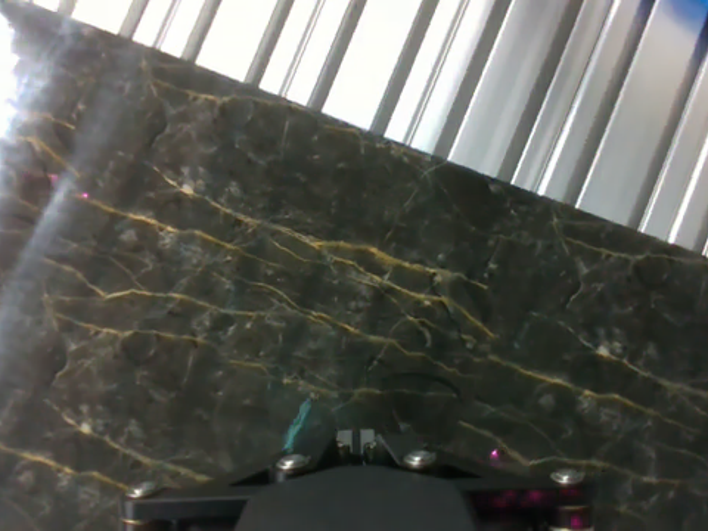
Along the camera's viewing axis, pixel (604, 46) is 39.5cm out.
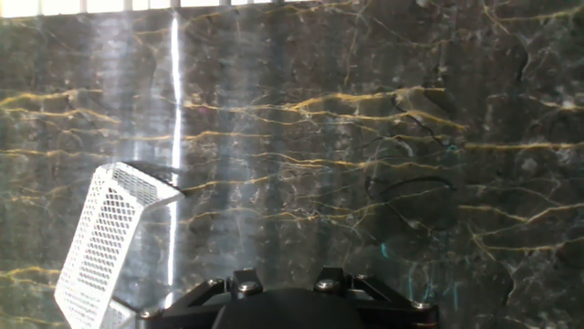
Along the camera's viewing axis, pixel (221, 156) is 31.0cm out.
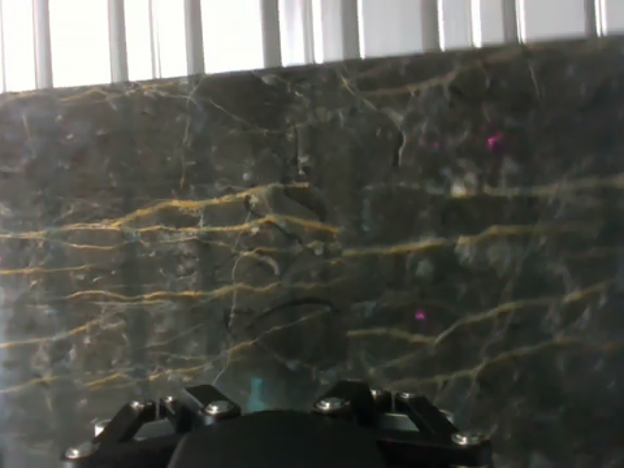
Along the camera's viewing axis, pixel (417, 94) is 29.9cm out.
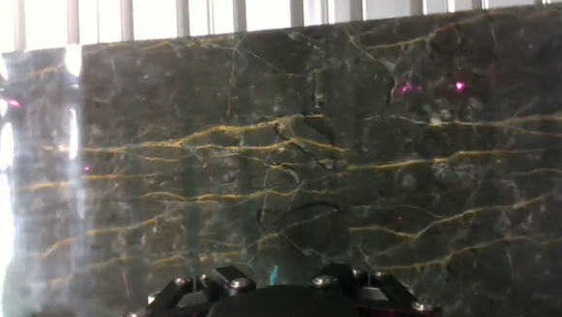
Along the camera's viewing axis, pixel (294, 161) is 29.6cm out.
